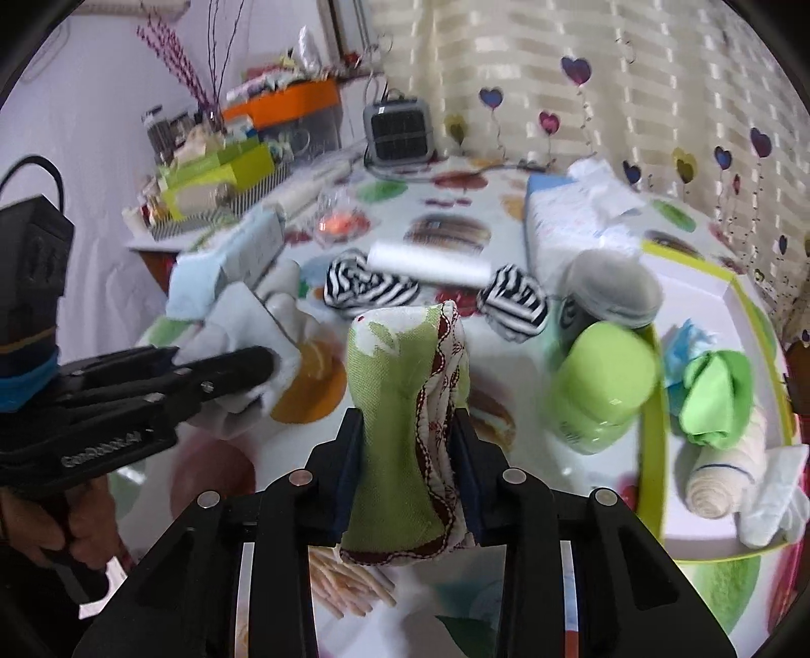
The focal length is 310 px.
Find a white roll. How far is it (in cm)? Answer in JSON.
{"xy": [423, 263], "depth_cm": 24.1}
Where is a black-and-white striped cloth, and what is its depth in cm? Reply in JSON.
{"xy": [513, 304], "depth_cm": 20.9}
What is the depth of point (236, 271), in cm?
27.4
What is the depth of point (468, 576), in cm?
12.2
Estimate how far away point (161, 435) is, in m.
0.08
